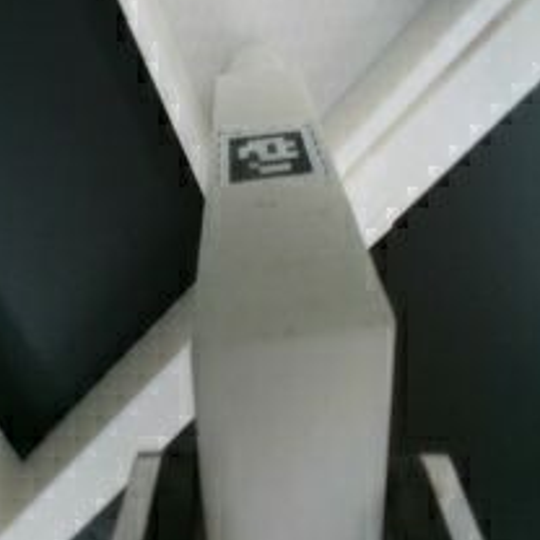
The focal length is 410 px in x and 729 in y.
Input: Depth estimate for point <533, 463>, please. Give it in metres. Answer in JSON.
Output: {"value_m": 0.260}
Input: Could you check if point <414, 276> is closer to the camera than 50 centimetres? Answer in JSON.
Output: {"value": true}
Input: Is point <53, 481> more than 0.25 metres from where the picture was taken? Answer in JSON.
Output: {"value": false}
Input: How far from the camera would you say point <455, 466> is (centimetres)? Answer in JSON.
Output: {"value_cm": 25.4}
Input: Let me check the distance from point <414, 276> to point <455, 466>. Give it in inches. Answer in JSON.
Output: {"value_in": 3.4}
